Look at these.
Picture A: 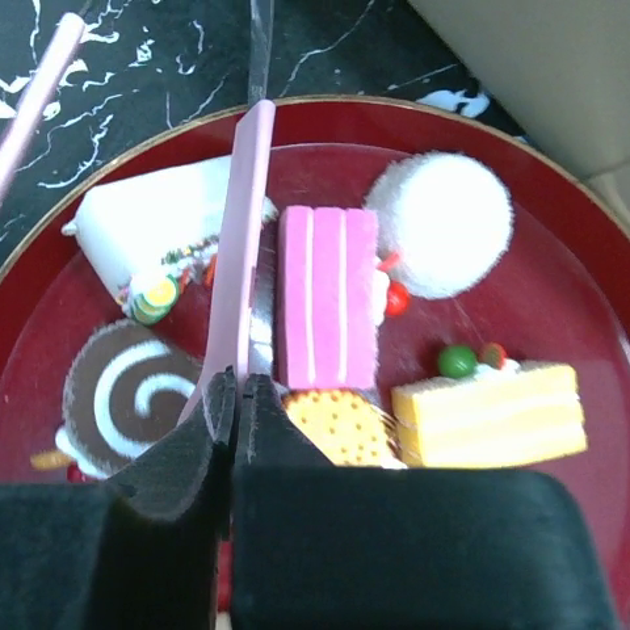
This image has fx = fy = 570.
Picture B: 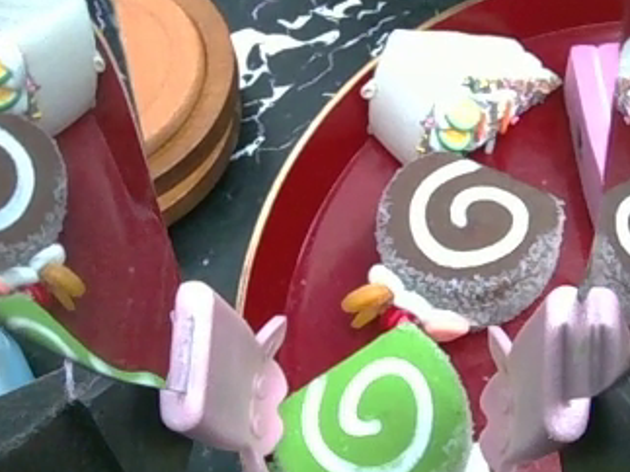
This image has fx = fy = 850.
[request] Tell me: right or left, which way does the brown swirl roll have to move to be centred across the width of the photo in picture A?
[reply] Right
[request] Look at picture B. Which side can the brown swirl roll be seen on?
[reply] Right
